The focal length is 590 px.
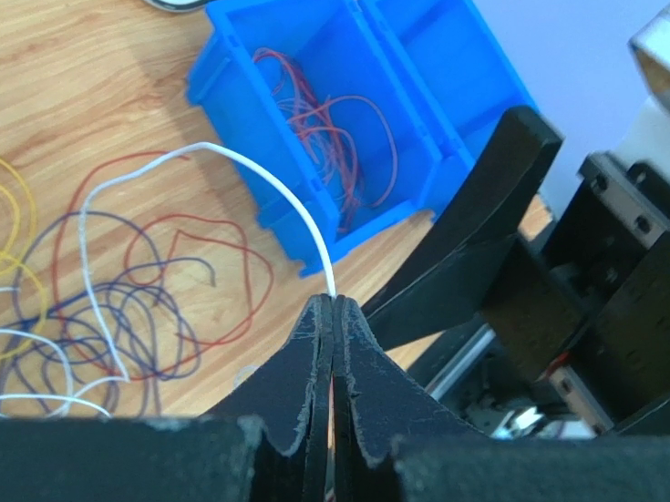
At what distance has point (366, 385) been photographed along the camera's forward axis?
89 millimetres

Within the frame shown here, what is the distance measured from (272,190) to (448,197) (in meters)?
0.204

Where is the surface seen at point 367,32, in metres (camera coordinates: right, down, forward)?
(0.031, -0.207, 0.555)

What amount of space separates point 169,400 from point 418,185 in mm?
306

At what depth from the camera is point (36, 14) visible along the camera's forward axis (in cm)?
50.9

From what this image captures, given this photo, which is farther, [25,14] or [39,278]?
[25,14]

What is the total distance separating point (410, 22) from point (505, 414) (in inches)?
18.37

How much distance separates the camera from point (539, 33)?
75.7 cm

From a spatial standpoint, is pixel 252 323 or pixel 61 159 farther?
pixel 252 323

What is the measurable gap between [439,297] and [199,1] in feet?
1.561

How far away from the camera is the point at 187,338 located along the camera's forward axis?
1.668 ft

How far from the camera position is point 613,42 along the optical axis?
702 mm

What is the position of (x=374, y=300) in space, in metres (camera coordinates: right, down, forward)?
(0.015, 0.018, 0.221)

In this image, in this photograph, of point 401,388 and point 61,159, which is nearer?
point 401,388

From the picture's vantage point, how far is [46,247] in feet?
1.539

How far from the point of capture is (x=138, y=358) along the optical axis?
0.485 meters

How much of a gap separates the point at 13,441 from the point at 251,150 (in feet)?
1.707

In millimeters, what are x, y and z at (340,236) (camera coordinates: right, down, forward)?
(6, -15, 610)

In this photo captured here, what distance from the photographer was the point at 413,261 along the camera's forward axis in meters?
0.220

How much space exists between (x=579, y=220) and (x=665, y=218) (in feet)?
0.123

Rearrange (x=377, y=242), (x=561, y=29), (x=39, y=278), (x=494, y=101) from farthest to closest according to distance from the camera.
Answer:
(x=561, y=29), (x=494, y=101), (x=377, y=242), (x=39, y=278)

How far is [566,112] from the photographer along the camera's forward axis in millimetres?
788

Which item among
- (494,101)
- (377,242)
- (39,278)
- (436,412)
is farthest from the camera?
(494,101)
